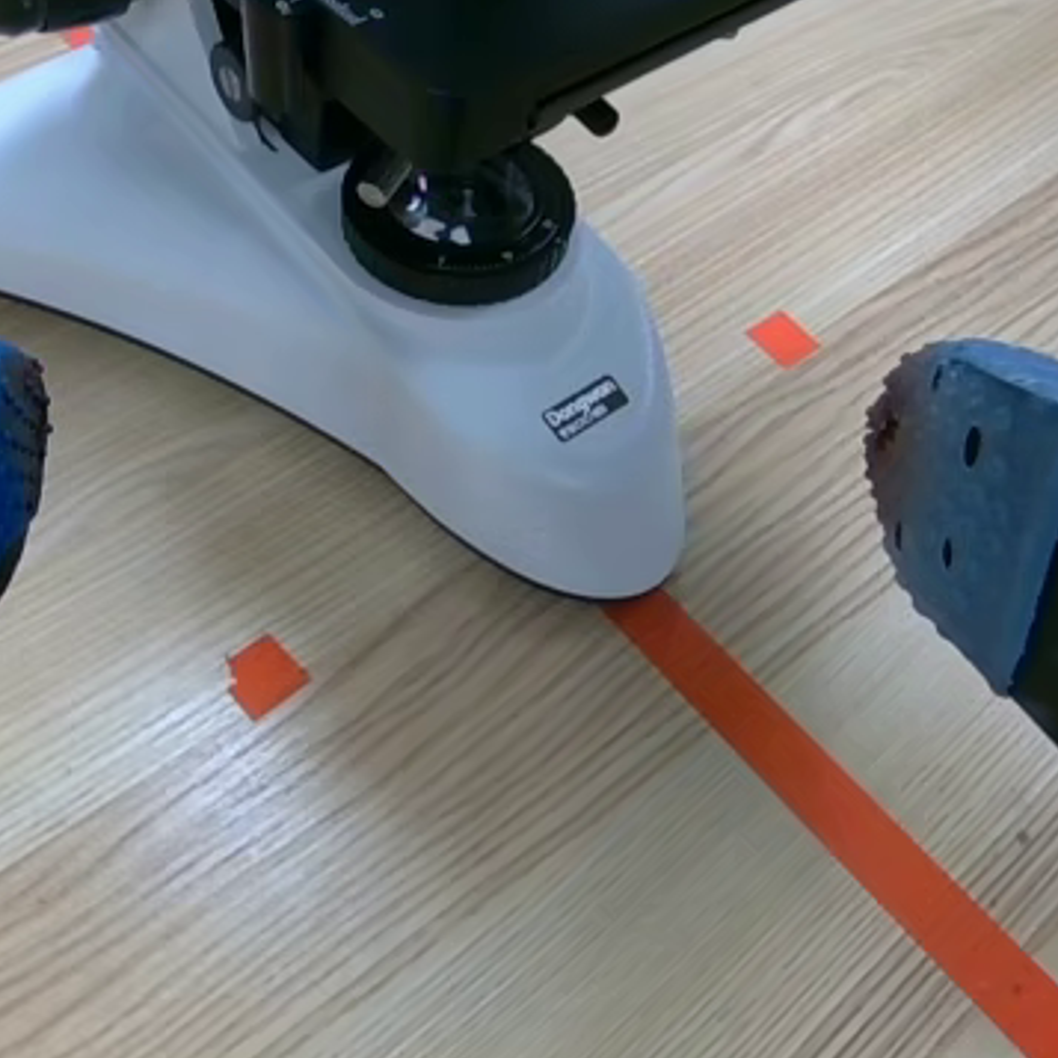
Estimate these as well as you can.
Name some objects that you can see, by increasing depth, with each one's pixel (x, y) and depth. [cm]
orange tape square: [262, 674]; 32.3 cm
orange tape square: [777, 336]; 40.4 cm

